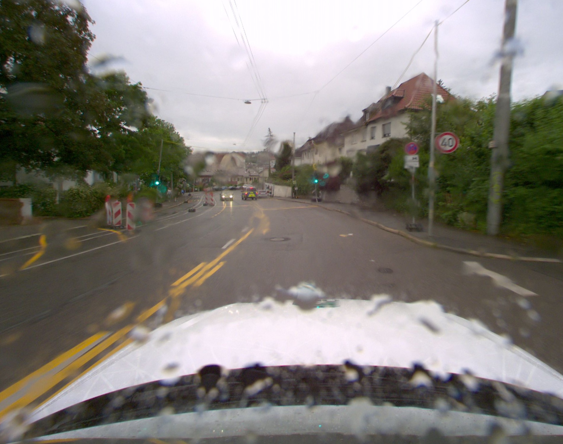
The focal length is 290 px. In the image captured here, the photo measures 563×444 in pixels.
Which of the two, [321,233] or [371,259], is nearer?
[371,259]

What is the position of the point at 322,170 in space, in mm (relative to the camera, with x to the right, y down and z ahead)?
(5850, -7116, 38796)

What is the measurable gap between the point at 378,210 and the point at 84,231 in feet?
47.9

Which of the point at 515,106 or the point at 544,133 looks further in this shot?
the point at 515,106

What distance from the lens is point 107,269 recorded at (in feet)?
20.8

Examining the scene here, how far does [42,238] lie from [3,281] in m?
6.31

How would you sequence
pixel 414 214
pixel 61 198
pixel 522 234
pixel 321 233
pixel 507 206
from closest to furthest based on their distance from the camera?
pixel 522 234 → pixel 507 206 → pixel 321 233 → pixel 414 214 → pixel 61 198

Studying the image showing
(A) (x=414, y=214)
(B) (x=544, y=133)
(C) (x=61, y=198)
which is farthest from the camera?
(C) (x=61, y=198)

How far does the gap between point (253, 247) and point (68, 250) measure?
510 centimetres

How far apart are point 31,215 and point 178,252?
11.0 meters

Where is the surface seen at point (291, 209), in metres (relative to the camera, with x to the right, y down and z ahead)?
(0.90, -1.05, 22.67)

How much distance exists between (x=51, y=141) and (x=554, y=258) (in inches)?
928

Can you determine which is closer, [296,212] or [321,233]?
[321,233]

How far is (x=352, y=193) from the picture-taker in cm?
2415

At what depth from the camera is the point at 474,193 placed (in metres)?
8.66

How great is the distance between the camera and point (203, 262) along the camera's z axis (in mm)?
6520

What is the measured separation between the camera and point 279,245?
821 centimetres

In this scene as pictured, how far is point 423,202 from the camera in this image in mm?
12894

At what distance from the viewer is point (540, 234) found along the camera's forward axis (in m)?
6.45

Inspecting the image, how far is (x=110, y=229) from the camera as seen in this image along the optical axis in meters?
13.4

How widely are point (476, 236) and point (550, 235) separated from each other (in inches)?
63.7

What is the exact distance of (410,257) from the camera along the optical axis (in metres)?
6.12

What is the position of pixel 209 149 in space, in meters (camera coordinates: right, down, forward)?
(-6.51, -6.66, 26.55)
